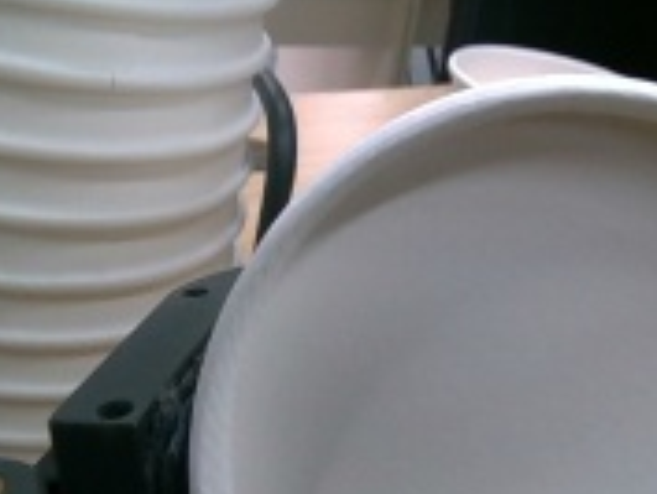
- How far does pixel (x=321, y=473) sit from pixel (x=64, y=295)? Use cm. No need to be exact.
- 11cm.
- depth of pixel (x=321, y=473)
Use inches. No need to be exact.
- 3in.
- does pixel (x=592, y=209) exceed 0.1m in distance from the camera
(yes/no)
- No.
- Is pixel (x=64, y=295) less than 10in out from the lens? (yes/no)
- Yes.
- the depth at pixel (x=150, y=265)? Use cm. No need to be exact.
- 18cm.
